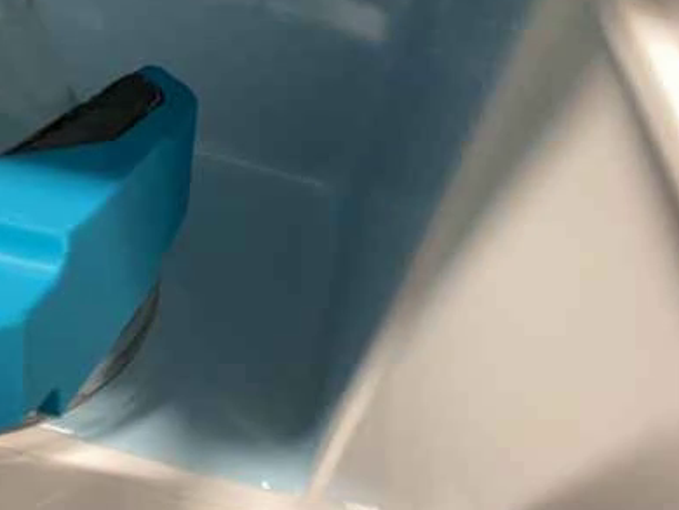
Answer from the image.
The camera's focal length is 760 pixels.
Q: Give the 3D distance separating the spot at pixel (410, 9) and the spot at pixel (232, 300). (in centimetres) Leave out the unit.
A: 11.0
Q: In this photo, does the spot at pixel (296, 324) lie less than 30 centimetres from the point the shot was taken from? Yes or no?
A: yes
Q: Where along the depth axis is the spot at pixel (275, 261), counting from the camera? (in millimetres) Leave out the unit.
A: 257
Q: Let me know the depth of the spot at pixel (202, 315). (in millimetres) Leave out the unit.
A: 234
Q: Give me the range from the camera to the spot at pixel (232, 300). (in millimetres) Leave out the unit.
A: 241
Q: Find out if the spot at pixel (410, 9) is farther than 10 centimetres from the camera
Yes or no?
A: yes
